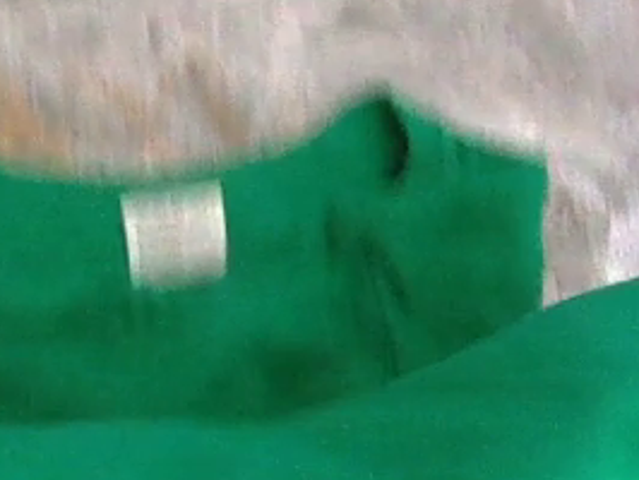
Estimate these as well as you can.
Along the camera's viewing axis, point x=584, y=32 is 15.8 inches out.
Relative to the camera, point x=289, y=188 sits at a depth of 10.9 inches.
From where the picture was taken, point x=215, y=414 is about 9.7 inches away.
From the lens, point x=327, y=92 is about 11.7 inches away.
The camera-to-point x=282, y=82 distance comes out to 11.2 inches.
